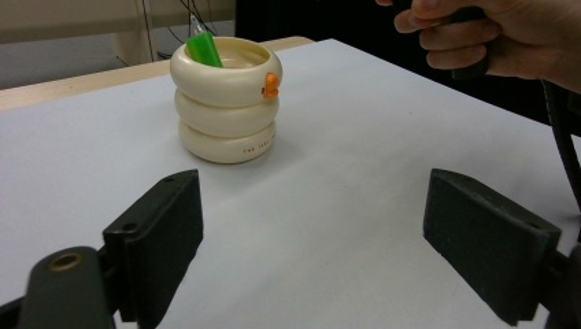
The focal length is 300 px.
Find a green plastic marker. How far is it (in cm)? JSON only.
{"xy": [200, 44], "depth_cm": 26.7}
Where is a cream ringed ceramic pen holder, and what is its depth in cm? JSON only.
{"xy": [226, 96], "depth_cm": 24.7}
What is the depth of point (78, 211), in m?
0.24
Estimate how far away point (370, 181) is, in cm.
31.1
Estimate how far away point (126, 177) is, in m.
0.27
